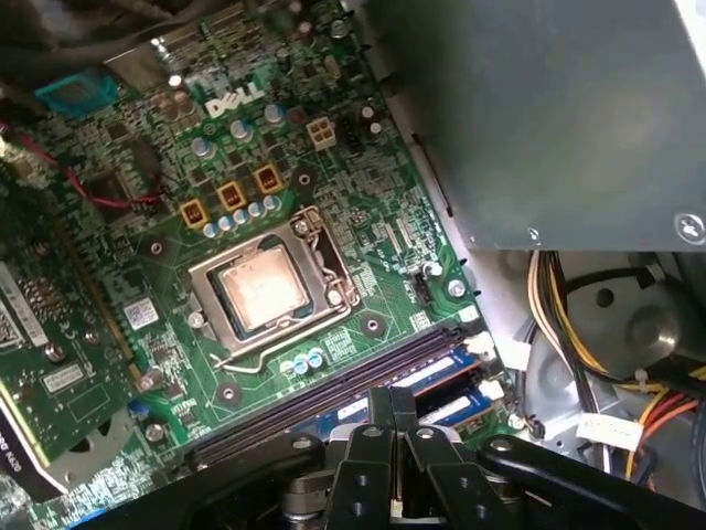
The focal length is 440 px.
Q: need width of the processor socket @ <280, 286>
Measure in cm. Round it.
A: about 7 cm
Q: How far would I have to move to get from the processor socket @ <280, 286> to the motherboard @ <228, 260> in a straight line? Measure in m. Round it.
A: about 0.03 m
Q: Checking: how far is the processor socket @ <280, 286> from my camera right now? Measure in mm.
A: about 198 mm
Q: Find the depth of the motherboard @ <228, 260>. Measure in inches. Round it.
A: about 8 in
